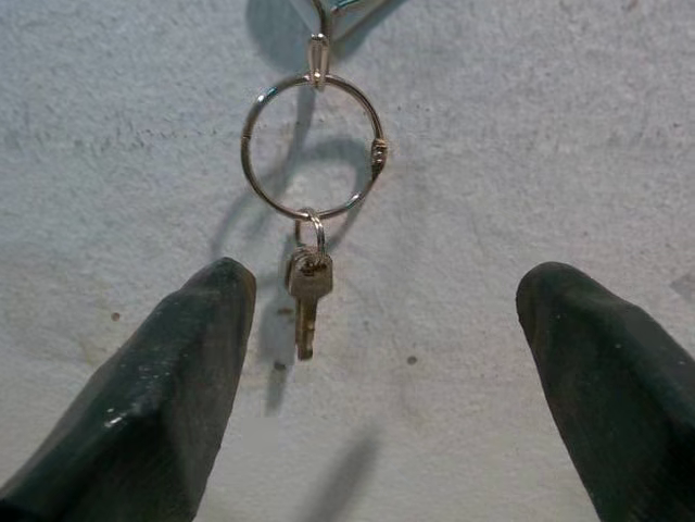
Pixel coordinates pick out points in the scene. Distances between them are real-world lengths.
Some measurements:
Give an estimate of the distance between point column 471, row 398 and point column 478, row 30. Spell it out.
Answer:
thirteen centimetres
Answer this for the image: point column 442, row 357 closer to the camera than the keys at column 305, row 295? Answer yes or no.
Answer:
no
depth from camera for point column 323, row 21
Spell it out.
Answer:
eleven centimetres
Along the viewing direction, how far away is point column 349, row 197? Spell it out.
Answer:
fourteen centimetres
From the camera, how far is point column 478, row 30? Spell it out.
Answer:
eleven centimetres
Tell me how far into the scene point column 523, row 24 sits, measured from the camera. Spell it out.
Answer:
eleven centimetres
